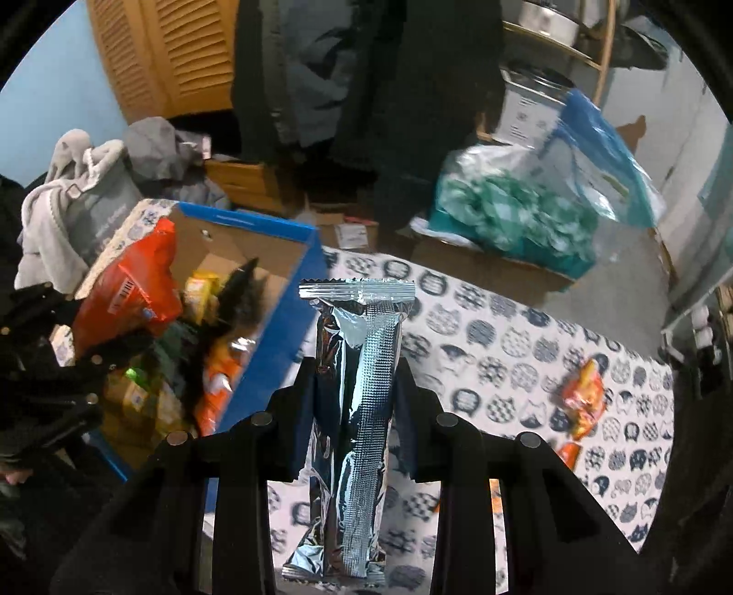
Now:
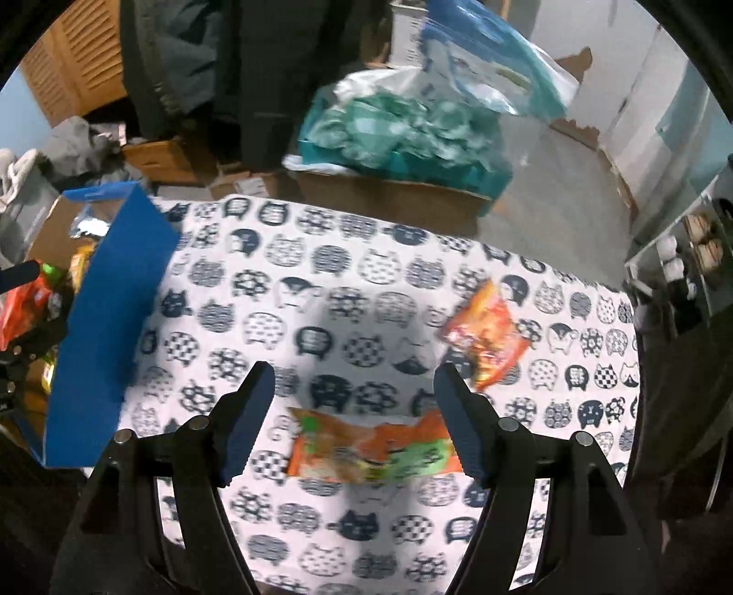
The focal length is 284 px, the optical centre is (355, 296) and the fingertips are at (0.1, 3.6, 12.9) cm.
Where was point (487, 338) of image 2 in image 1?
[590, 402]
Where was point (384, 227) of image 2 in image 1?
[521, 310]
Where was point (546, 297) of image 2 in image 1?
[619, 370]
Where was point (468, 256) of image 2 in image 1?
[575, 338]
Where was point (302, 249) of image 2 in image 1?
[458, 320]
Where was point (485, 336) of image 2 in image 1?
[589, 401]
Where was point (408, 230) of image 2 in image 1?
[537, 314]
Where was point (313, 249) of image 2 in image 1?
[467, 322]
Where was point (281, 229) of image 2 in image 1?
[440, 299]
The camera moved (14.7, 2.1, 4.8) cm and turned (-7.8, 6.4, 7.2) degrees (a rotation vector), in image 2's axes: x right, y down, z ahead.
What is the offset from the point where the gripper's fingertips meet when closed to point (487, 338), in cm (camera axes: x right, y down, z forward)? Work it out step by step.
Match in image 1: (590, 402)
Lens distortion: too large to triangulate
Depth by eye ≈ 22.2 cm
Right of the camera ≈ 11.4 cm
Down from the camera ≈ 3.6 cm
Offset = (right, down, depth) - fingertips = (11.4, 3.6, 22.2) - (0.1, 3.6, 12.9) = (11.3, 0.0, 9.3) cm
If I closed now, would that point be between the fingertips? no
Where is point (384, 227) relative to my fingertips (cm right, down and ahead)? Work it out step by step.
Match in image 1: (521, 310)
Lens distortion: too large to triangulate
Depth by eye ≈ 29.6 cm
Right of the camera = (x - centre x) * depth / focal length = (384 - 355) * 29.6 / 284 = 3.0 cm
Down from the camera = (y - centre y) * depth / focal length = (227 - 296) * 29.6 / 284 = -7.2 cm
Offset = (right, down, depth) - fingertips = (3.0, -7.2, 29.6) - (0.1, 3.6, 12.9) = (2.9, -10.8, 16.7) cm
If I closed now, would that point be between the fingertips? no
